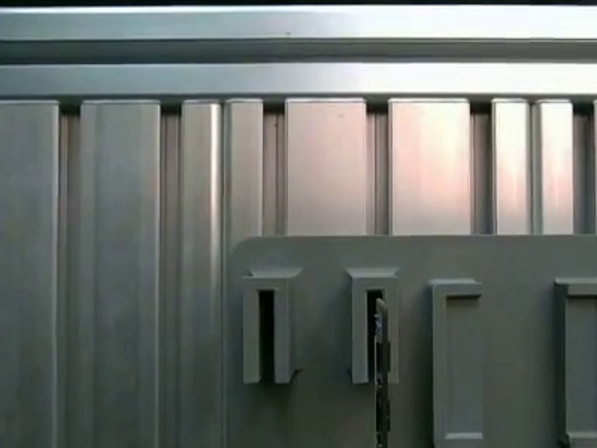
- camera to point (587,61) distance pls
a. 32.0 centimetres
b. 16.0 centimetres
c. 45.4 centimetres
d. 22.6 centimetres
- d
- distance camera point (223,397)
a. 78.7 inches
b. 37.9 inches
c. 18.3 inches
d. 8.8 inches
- d
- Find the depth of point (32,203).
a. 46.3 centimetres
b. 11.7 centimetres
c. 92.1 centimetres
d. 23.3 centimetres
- d
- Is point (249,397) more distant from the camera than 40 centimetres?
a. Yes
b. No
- b
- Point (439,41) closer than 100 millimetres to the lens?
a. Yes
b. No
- b
